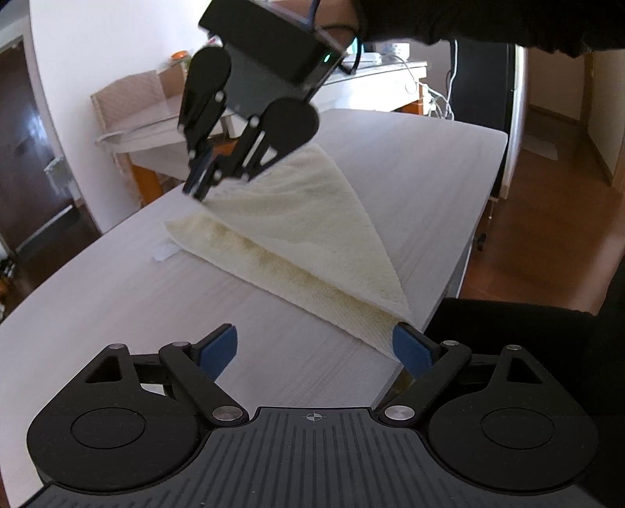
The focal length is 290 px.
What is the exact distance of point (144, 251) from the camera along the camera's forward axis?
27.5 cm

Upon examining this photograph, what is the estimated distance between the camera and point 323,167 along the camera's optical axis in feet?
1.138

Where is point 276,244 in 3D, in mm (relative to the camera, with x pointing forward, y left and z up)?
(240, 30, 11)

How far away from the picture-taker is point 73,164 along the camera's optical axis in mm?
1228

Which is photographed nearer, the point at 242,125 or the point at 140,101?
the point at 242,125

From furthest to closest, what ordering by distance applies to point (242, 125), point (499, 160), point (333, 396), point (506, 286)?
point (506, 286), point (242, 125), point (499, 160), point (333, 396)

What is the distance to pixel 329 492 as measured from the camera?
37mm

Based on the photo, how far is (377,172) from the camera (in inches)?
12.80

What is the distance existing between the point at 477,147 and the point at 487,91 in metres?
0.881

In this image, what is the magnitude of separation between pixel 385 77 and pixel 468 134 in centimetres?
44.7

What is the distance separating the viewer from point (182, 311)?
0.656 ft

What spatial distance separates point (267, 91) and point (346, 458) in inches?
8.60

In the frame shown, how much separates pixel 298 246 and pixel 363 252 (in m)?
0.053

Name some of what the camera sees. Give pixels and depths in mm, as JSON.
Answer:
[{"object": "pale wood-grain tabletop", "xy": [410, 164], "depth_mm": 333}]

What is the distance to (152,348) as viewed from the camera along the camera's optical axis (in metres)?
0.176

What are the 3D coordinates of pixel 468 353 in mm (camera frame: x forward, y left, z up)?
(89, -55, -34)

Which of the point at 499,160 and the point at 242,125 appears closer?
the point at 499,160

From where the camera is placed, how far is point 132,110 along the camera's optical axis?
125.1 cm
